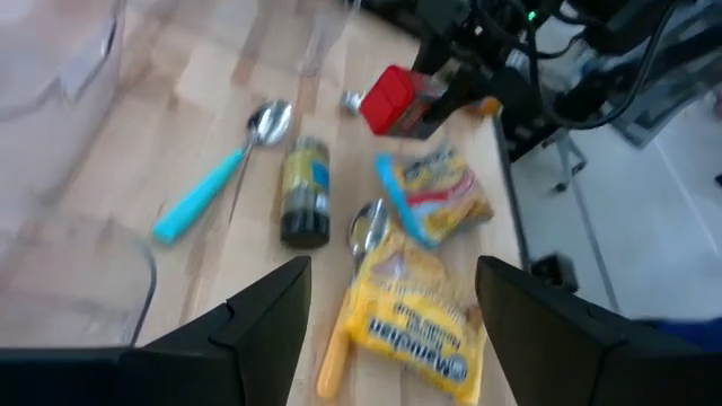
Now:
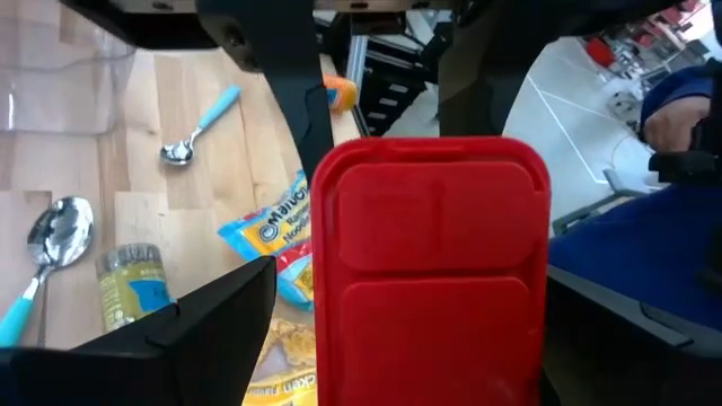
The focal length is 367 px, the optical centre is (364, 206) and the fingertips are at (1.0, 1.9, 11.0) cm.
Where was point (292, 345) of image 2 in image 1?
[411, 261]
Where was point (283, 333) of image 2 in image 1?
[407, 249]
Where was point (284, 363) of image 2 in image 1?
[401, 271]
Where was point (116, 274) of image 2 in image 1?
[302, 152]
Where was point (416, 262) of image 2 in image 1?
out of view
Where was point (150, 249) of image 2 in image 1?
[325, 147]
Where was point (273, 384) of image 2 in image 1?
[391, 283]
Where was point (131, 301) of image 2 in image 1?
[307, 172]
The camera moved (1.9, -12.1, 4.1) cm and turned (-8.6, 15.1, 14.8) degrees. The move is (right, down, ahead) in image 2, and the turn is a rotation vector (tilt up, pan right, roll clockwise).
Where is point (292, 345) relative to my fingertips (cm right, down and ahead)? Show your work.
Match in image 1: (411, 261)
Lens distortion: small
With the camera's turn undone = (411, 261) rotated by (8.6, -15.1, -14.8) degrees = (320, 205)
Disparity in y = 205 - 345 = -140 px
Pixels from centre = 205 - 206 = -1 px
Depth = (focal length * move down - pixels from centre * move ahead) / disparity = (367 * (-12.1) - (-1) * 4.1) / (-140) = (-4440.7 - (-4.1)) / (-140) = -4436.6 / (-140) = 31.7 cm
Right of the camera = (x - centre x) * depth / focal length = (292 - 364) * 31.7 / 367 = -6.2 cm
Down from the camera = (y - centre y) * depth / focal length = (345 - 206) * 31.7 / 367 = 12.0 cm
Offset = (right, down, depth) - fingertips = (-6.2, 12.0, 31.7) - (1.0, 1.9, 11.0) = (-7.2, 10.1, 20.7) cm
Between the fingers? no
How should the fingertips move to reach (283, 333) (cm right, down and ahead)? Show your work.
Match in image 1: (407, 249)
Lens distortion: small
With the camera's turn undone = (407, 249) rotated by (8.6, -15.1, -14.8) degrees = (313, 194)
Disparity in y = 194 - 333 = -139 px
Pixels from centre = 194 - 206 = -12 px
Depth = (focal length * move down - pixels from centre * move ahead) / disparity = (367 * (-12.1) - (-12) * 4.1) / (-139) = (-4440.7 - (-49.2)) / (-139) = -4391.5 / (-139) = 31.6 cm
Right of the camera = (x - centre x) * depth / focal length = (283 - 364) * 31.6 / 367 = -7.0 cm
Down from the camera = (y - centre y) * depth / focal length = (333 - 206) * 31.6 / 367 = 10.9 cm
Offset = (right, down, depth) - fingertips = (-7.0, 10.9, 31.6) - (1.0, 1.9, 11.0) = (-8.0, 9.0, 20.6) cm
Between the fingers? no
